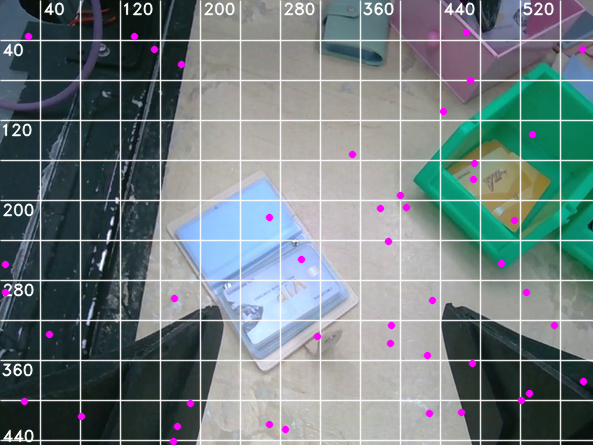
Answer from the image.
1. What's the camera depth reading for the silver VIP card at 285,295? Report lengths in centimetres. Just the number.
34.5
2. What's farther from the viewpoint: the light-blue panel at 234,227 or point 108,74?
point 108,74
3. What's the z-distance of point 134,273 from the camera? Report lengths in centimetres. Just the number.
36.3
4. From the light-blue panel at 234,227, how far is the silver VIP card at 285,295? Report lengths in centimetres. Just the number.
7.8
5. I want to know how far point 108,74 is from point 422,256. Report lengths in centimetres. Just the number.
37.2
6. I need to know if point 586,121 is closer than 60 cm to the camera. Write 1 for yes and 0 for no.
1
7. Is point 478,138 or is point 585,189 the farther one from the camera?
point 478,138
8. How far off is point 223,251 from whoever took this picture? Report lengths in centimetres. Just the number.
36.3
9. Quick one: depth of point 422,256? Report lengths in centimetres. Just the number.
38.3
